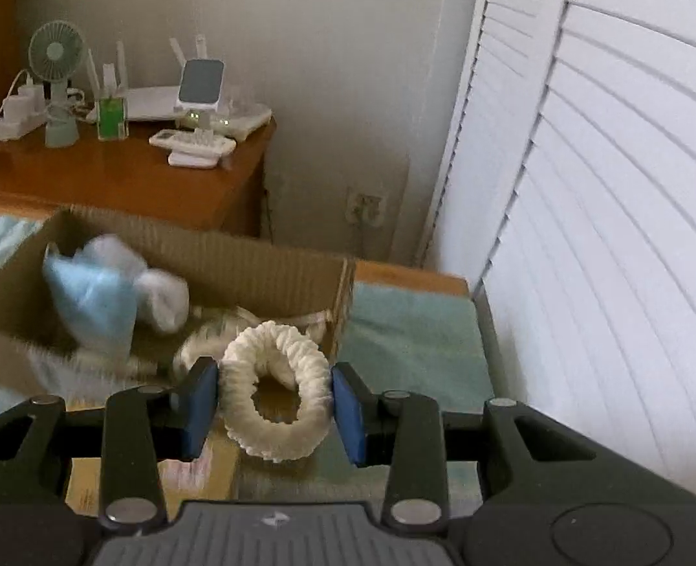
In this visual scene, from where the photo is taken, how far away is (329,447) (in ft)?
0.932

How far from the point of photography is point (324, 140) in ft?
3.013

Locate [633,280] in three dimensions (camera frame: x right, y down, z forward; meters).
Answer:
(0.151, 0.000, 0.222)

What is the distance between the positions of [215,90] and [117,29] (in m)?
0.352

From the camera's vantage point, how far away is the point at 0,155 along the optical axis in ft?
2.065

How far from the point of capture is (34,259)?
290mm

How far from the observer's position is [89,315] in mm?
272

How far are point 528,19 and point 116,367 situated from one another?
541mm

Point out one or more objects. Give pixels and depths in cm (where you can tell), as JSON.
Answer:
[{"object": "open cardboard box", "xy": [259, 274], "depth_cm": 33.5}, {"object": "cream scrunchie", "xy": [276, 392]}]

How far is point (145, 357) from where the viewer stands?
0.303 meters

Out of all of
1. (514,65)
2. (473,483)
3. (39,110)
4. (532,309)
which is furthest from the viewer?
(39,110)

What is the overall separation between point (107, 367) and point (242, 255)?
119 mm

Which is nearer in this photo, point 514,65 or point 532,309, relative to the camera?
point 532,309

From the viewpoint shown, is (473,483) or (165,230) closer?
(473,483)

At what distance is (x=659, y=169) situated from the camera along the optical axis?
0.671 feet

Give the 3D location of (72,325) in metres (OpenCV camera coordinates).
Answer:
(-0.178, 0.029, 0.277)

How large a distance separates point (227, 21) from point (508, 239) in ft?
2.206

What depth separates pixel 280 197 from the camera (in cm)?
99.8
